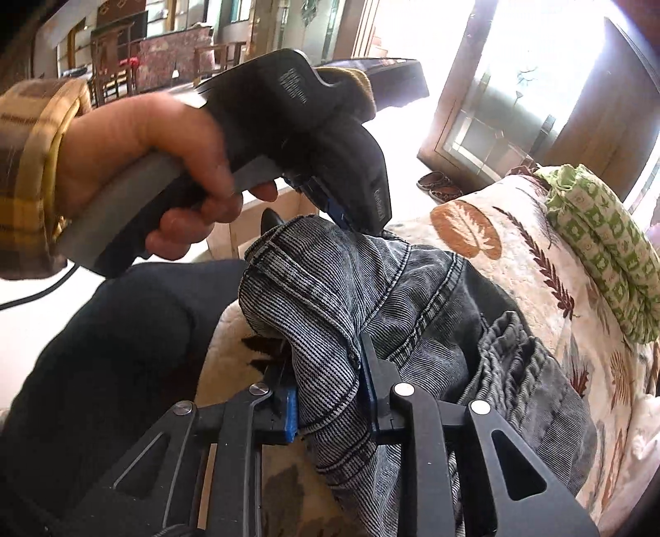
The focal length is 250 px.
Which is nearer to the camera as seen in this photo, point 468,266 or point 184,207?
point 184,207

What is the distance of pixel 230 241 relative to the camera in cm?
56.8

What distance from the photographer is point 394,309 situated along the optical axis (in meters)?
0.142

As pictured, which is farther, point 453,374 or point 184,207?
point 453,374

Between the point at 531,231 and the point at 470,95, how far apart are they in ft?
3.552

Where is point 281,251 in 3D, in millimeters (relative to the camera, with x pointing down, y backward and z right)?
(-9, -98, -18)

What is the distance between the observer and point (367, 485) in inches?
3.16

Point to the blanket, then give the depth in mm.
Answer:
[515, 255], 284 mm

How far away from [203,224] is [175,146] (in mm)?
39

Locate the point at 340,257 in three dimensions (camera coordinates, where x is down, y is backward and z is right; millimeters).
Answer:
(-8, -108, 5)

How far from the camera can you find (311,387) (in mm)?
84

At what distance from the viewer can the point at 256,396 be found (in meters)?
0.073

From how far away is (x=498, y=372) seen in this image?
138mm

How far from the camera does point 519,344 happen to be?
15.1cm

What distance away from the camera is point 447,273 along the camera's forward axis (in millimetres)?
172

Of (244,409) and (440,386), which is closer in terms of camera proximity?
(244,409)

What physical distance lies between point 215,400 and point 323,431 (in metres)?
0.088

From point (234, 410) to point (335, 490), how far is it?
0.210ft
